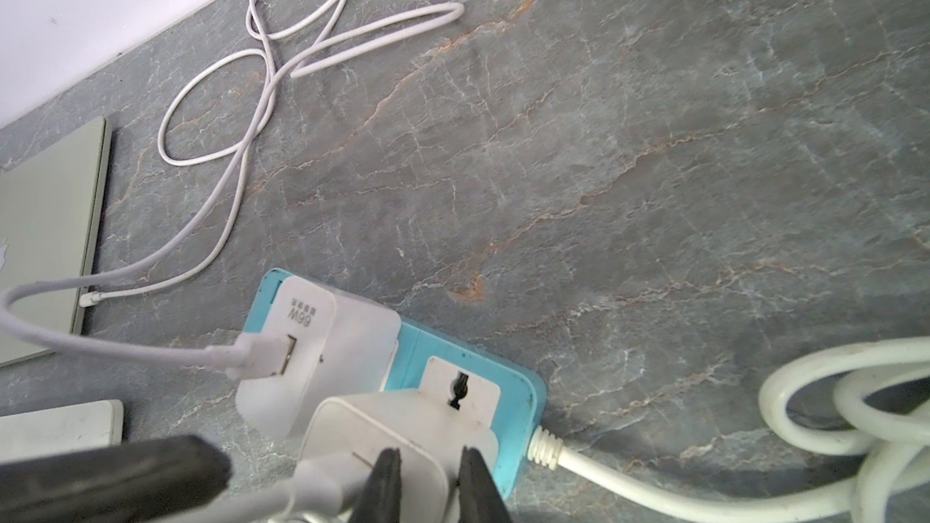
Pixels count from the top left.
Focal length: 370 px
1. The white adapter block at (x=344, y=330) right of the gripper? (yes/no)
No.
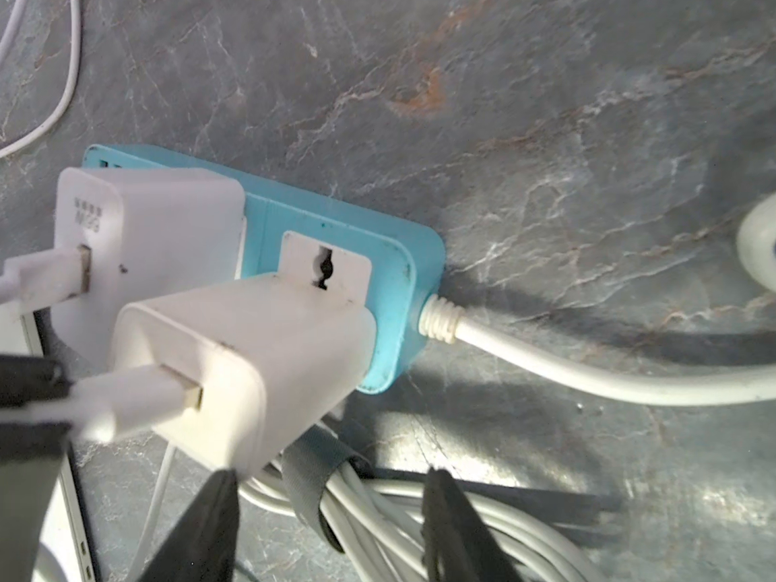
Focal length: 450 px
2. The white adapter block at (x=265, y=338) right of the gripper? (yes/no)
No.
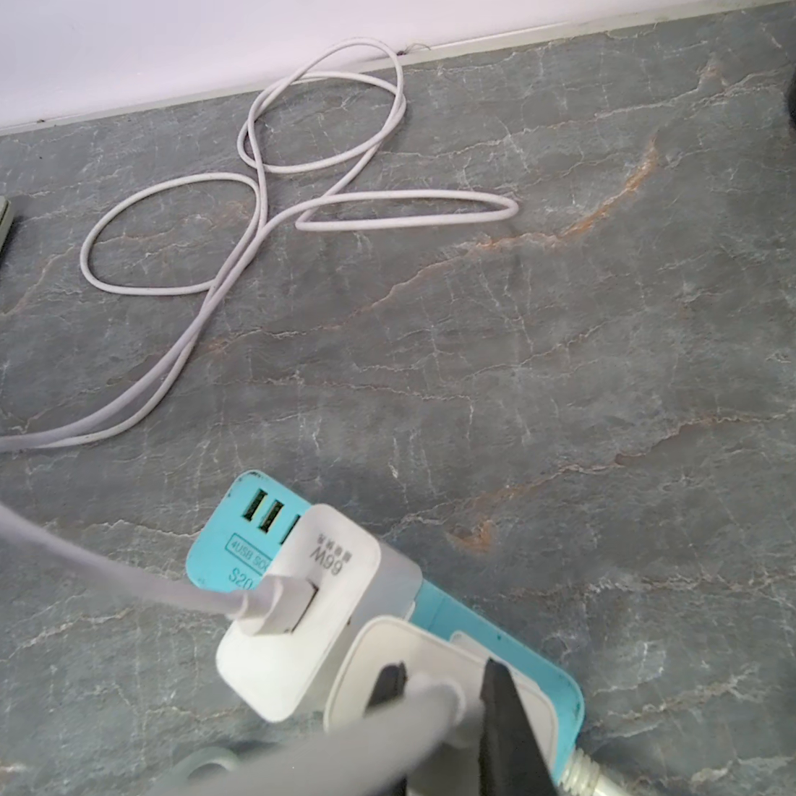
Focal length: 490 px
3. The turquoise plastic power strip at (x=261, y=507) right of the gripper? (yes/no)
No.
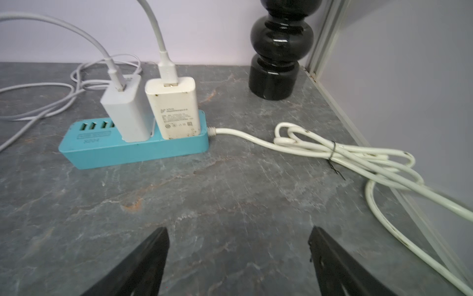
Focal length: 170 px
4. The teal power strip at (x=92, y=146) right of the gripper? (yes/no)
No.
